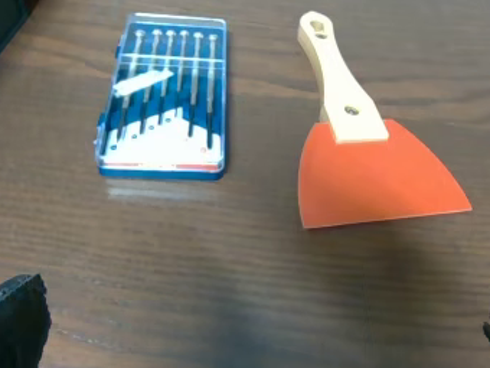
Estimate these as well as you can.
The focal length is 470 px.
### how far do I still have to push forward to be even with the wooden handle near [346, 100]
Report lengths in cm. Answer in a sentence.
The forward offset of the wooden handle near [346, 100] from the gripper's fingertips along the gripper's axis is 21.0cm.

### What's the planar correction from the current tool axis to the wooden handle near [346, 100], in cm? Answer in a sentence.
It's 5.0cm to the right and 2.8cm down in the gripper's frame.

